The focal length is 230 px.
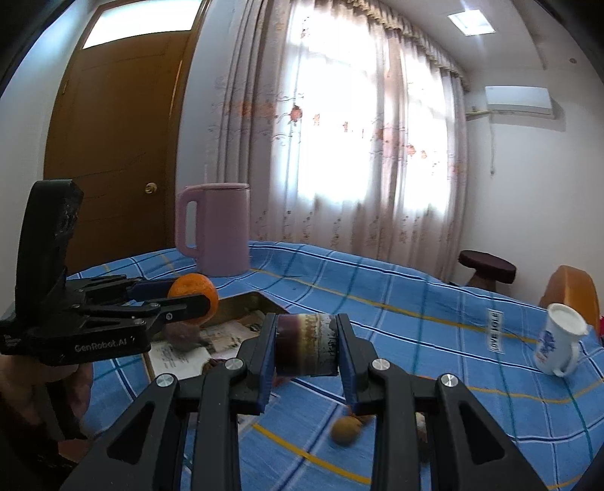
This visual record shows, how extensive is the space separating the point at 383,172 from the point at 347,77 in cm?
68.0

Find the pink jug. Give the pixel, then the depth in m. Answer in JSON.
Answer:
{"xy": [217, 227], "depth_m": 0.491}

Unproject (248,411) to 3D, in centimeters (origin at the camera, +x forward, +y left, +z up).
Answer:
(6.5, 1.9, -5.1)

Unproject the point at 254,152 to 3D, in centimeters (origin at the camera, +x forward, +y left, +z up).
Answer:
(105.6, 25.2, 53.9)

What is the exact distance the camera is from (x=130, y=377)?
19.0 cm

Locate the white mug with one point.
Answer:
(559, 342)

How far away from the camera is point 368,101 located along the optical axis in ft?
3.949

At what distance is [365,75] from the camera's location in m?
1.137

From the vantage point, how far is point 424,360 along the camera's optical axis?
0.274 meters

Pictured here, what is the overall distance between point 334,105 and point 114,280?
139.7 cm

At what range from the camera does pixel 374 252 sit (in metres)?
1.508

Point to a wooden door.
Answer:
[113, 159]

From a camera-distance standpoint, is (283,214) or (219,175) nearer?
(219,175)

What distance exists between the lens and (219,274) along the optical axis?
0.519 meters

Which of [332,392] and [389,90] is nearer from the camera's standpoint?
[332,392]

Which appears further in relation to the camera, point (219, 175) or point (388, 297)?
point (219, 175)

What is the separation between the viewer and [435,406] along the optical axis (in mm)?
60

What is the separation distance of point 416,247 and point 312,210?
3.425 ft

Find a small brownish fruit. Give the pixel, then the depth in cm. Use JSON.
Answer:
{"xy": [345, 431], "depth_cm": 16.1}

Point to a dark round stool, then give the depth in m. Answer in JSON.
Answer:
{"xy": [487, 266], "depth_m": 1.481}

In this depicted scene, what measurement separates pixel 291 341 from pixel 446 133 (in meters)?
2.354

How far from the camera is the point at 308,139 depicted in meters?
1.132
